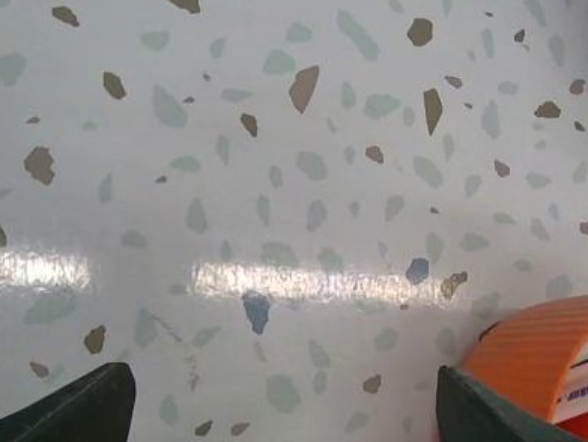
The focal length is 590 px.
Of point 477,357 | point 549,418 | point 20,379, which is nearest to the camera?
point 549,418

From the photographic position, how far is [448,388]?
0.13 metres

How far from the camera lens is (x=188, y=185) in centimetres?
28.3

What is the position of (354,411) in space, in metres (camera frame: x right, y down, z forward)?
(0.030, 0.094, 0.283)

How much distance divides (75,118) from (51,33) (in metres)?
0.04

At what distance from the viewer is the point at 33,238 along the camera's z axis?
26.0 centimetres

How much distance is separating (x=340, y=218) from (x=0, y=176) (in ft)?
0.52

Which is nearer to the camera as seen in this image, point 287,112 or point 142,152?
point 142,152

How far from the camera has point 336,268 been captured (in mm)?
295

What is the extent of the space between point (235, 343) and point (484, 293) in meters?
0.14

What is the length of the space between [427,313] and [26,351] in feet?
0.63

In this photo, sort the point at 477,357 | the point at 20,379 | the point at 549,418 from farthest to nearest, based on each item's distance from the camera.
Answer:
the point at 477,357, the point at 20,379, the point at 549,418

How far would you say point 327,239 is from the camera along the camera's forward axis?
29.7 centimetres

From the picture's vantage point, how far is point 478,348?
0.906 feet

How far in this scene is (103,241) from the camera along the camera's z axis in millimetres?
267

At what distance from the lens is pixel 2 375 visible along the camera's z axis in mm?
245

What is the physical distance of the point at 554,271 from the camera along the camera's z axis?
0.33 metres

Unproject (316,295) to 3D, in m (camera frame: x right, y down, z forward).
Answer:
(0.011, 0.037, 0.290)

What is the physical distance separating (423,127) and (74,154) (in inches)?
7.07

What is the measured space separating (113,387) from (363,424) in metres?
0.18

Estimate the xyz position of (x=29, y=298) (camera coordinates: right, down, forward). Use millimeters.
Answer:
(-114, 34, 254)

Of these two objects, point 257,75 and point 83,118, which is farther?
point 257,75

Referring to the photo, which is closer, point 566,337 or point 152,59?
point 566,337
